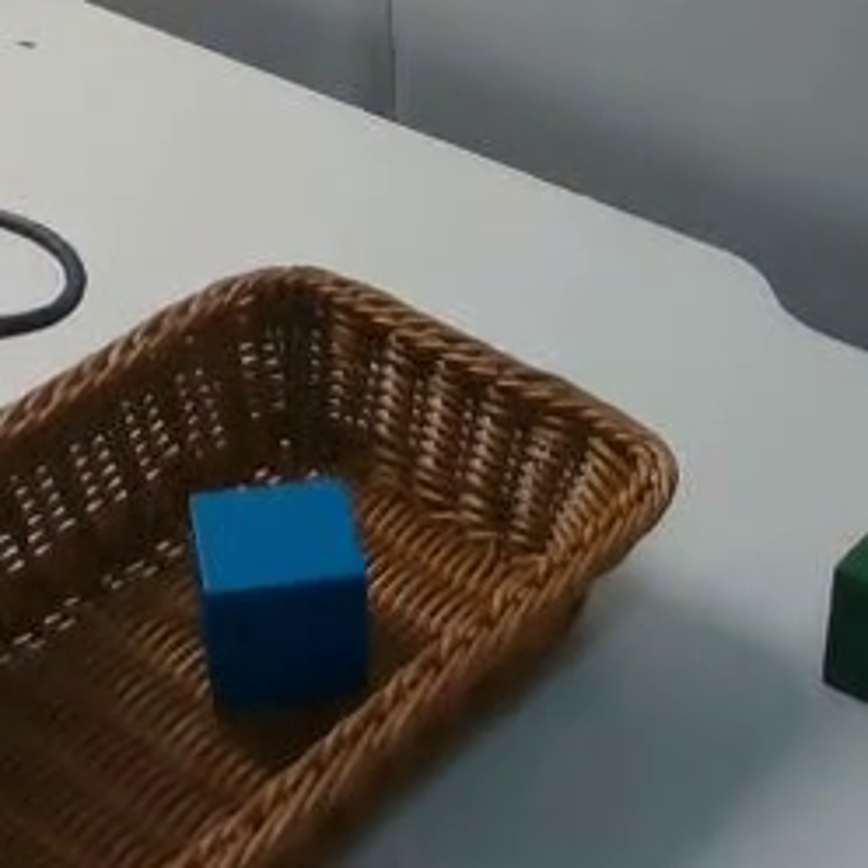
Query: Going by the photo, to move the basket at column 561, row 474 to where the blue cube at column 278, row 586 is, would you go right or left?
Result: left
Query: So the gripper opens to 7.9 centimeters. Is the blue cube at column 278, row 586 narrow enough for it? Yes or no?
Result: Yes
